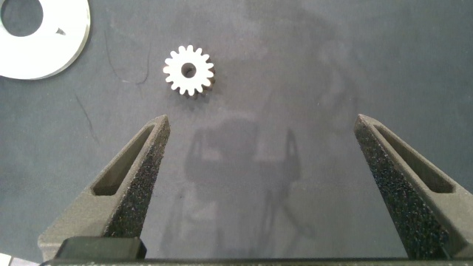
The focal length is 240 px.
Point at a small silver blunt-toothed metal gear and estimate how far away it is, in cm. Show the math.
Location: (188, 63)
Opposite edges: (163, 70), (212, 70)
Size in pixels = 212 - 163 = 49 px
Real size ≈ 4.8 cm
Distance = focal length × real size / size in pixels = 240 × 4.8 / 49 = 23.5 cm
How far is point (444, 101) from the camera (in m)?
0.28
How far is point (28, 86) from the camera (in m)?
0.27
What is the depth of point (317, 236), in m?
0.29
